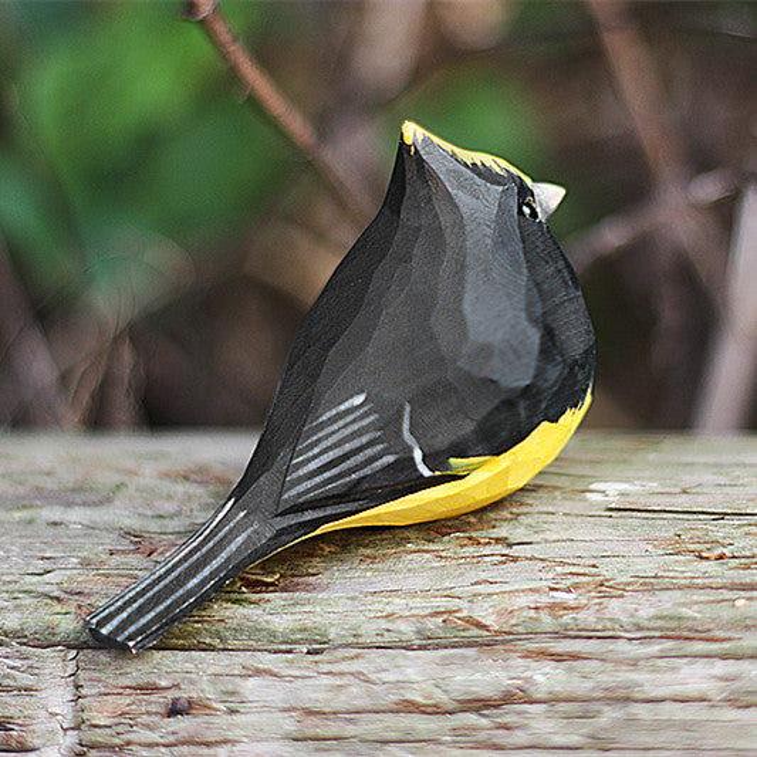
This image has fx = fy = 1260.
Q1. Grasp planning: width of the carved wooden bird figurine? Use a full sentence.
A1. Width-wise, the carved wooden bird figurine comes in at 1.7 inches.

Q2. How long is the carved wooden bird figurine please? Use a full sentence.
A2. Lengthwise, the carved wooden bird figurine comes in at around 3.9 inches.

Q3. How far away from the viewer does the carved wooden bird figurine sit? Use a full sentence.
A3. The carved wooden bird figurine lies at roughly 7.8 inches from the camera.

